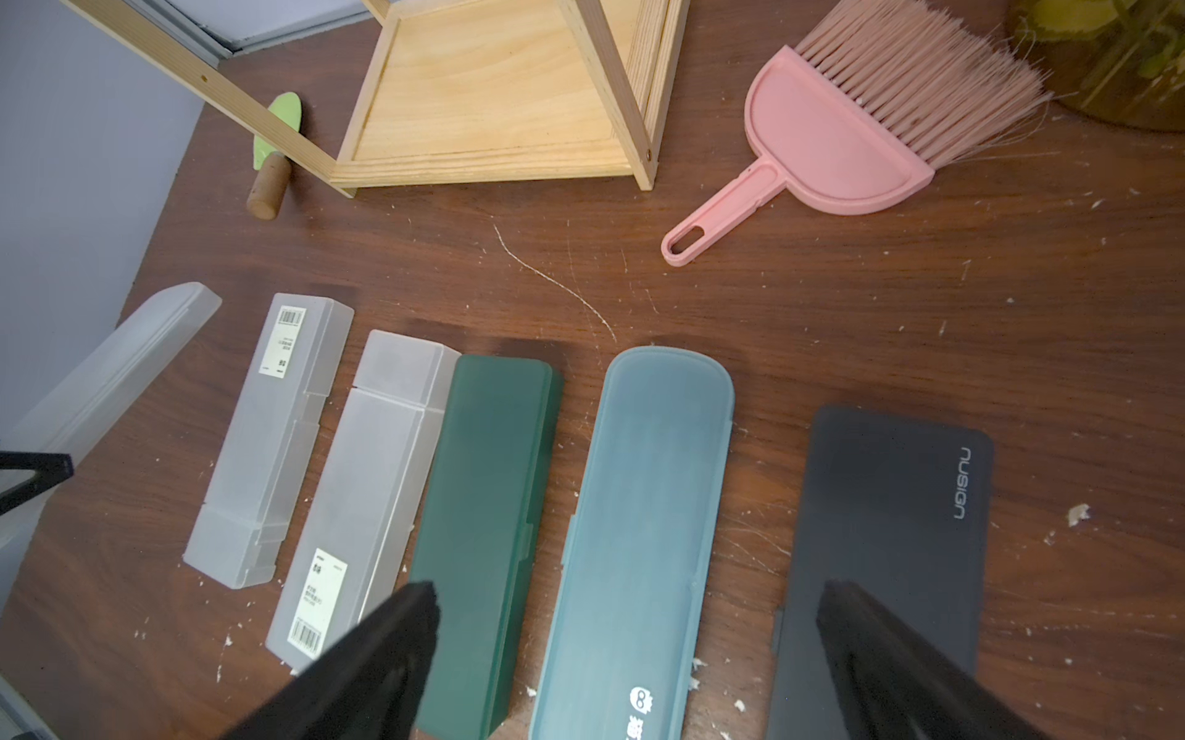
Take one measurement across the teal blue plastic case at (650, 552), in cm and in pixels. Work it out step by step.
Physical span ≈ 7.7 cm
Edges: (567, 538), (708, 562)
Apparent span = √((708 − 567)² + (562 − 538)²) = 143 px
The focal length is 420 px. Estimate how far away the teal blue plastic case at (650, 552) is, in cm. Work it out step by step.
Depth = focal length × physical span ÷ apparent span = 420 × 7.7 ÷ 143 = 22.6 cm
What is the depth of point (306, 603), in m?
0.279
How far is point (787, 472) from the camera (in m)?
0.217
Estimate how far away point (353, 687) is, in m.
0.070
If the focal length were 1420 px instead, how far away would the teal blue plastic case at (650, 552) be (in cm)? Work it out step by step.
Depth = focal length × physical span ÷ apparent span = 1420 × 7.7 ÷ 143 = 76.5 cm
